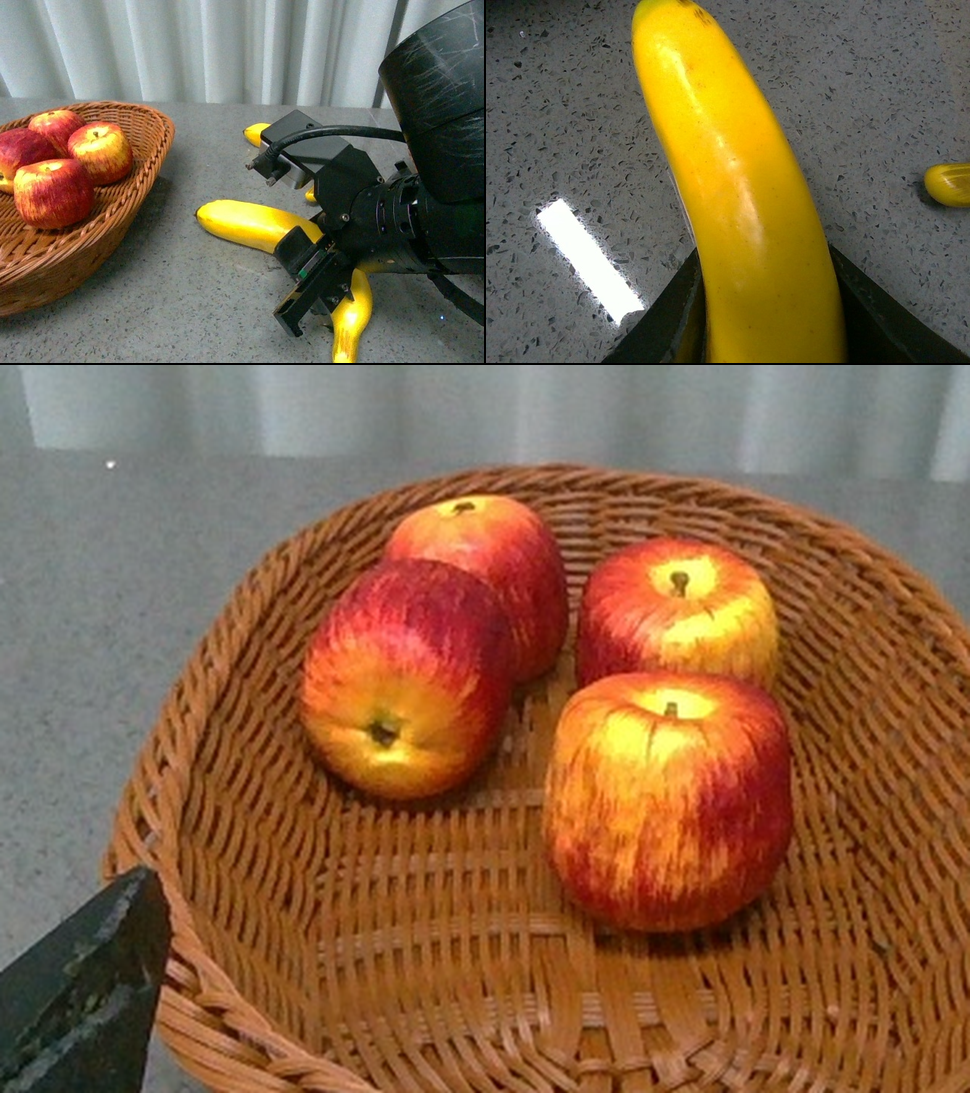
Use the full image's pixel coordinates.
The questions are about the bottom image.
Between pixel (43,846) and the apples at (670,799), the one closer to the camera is the apples at (670,799).
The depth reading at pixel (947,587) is 512 millimeters.
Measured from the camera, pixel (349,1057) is 256 millimeters away.
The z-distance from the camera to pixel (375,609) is 315 millimeters.
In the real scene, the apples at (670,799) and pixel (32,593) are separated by 358 millimeters, point to point.
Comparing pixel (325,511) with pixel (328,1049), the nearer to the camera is pixel (328,1049).
